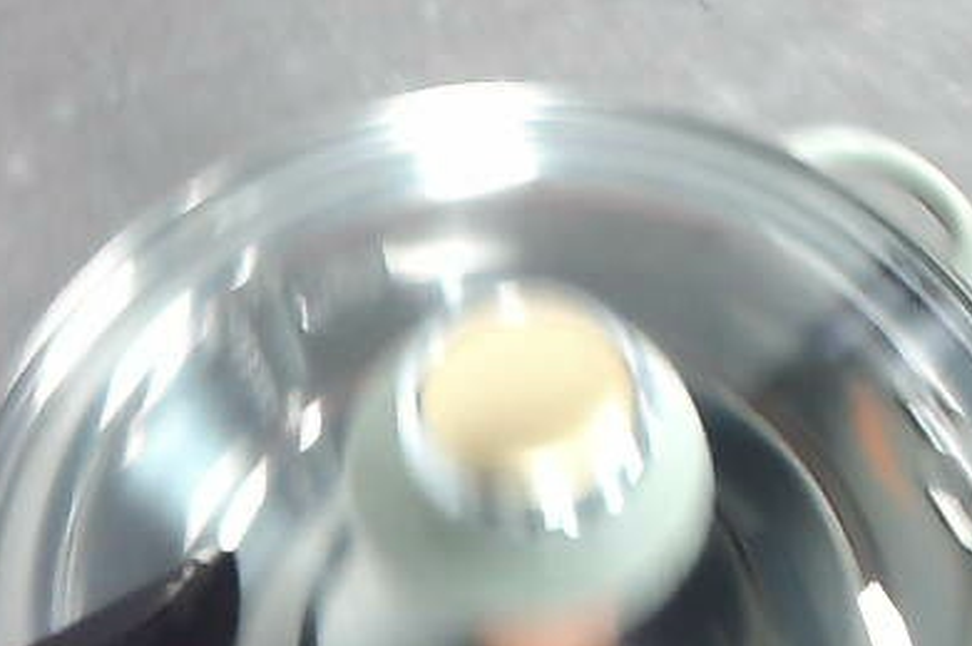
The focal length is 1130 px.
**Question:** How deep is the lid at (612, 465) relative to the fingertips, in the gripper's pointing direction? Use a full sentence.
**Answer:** Along the tool axis, the lid at (612, 465) sits beyond the tool tip by 77 mm.

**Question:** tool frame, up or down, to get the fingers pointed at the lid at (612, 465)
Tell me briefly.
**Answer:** It's down.

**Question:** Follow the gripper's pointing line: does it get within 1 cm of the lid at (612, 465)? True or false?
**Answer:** false

